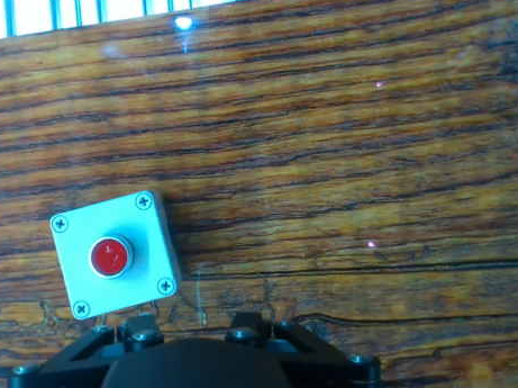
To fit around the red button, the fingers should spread 2.4 centimetres.
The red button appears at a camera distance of 32.2 centimetres.
